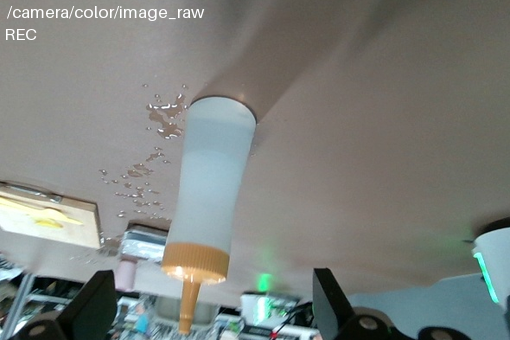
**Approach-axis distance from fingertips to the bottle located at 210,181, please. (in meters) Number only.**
0.120

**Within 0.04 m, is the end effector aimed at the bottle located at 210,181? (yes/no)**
Yes

